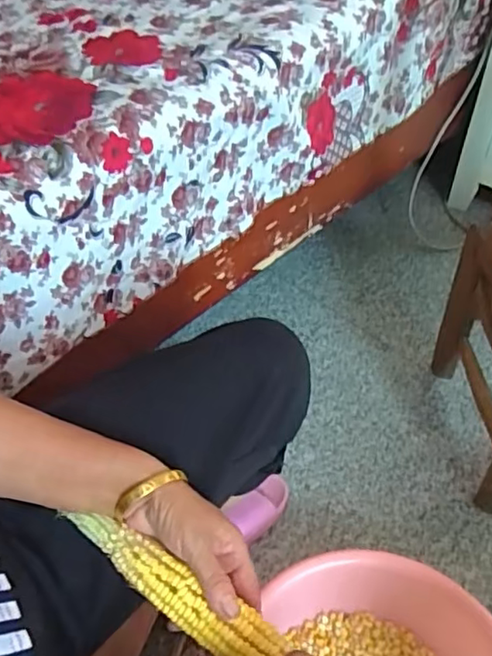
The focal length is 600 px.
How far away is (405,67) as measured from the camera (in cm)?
97.9

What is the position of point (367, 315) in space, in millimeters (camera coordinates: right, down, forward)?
(222, -22, 1126)

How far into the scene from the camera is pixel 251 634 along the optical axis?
1.358ft

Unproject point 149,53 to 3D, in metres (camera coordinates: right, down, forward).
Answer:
(-0.126, -0.355, 0.782)

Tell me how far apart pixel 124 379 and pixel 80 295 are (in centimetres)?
24.2

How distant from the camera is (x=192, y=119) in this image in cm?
70.8

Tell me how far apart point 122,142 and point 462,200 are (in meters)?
0.872

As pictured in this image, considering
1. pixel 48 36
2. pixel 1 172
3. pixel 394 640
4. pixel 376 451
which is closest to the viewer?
pixel 1 172

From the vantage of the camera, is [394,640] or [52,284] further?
[394,640]

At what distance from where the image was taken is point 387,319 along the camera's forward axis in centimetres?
111.6

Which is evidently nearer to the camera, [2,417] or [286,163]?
[2,417]

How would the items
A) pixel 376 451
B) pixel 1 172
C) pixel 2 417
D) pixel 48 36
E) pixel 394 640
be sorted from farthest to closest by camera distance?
pixel 376 451 > pixel 48 36 > pixel 394 640 > pixel 1 172 > pixel 2 417

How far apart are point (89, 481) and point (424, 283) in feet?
2.949

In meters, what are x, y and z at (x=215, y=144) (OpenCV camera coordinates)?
(-0.041, -0.229, 0.757)

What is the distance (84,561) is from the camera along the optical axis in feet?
1.479

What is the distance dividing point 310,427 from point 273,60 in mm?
540

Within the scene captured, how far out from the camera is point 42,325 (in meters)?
0.694

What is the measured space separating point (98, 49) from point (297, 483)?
0.671 meters

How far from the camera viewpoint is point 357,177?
1043 millimetres

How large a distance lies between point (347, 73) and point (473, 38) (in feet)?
1.195

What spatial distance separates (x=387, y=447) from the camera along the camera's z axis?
942mm

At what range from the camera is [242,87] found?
74.3 cm

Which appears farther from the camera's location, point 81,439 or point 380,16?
point 380,16
